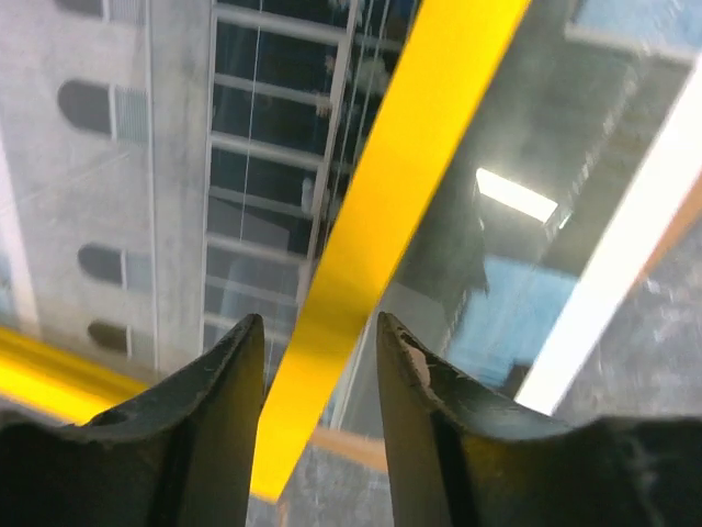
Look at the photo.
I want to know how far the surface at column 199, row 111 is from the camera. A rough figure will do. Roughly 14 centimeters.
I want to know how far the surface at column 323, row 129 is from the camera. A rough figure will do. Roughly 14 centimeters.
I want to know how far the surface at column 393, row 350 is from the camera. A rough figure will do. Roughly 11 centimeters.
